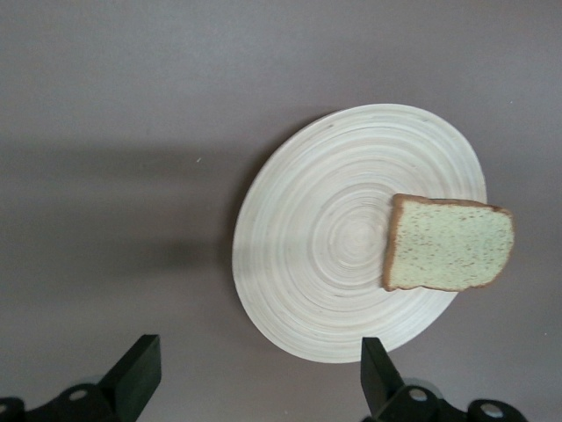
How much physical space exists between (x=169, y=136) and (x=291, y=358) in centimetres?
30.6

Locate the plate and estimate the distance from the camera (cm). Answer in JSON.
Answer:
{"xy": [325, 238], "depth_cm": 38.0}

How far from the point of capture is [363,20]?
0.328 meters

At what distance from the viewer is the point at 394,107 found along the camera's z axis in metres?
0.320

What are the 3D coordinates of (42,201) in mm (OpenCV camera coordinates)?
(-213, -12, 298)

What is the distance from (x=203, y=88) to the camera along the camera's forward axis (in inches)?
12.08

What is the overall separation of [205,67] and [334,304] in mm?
290

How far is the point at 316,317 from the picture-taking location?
0.397 m

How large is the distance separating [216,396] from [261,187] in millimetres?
280

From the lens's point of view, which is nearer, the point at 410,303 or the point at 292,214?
the point at 292,214

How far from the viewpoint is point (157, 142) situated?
0.311 m

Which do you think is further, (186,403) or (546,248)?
(546,248)

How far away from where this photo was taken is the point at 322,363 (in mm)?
452

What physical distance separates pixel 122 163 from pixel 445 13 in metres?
0.356

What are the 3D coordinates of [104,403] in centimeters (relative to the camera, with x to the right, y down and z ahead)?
(-5.4, 5.6, 10.1)

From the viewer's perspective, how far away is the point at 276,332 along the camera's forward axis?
14.69 inches

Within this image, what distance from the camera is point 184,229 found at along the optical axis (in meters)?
0.343
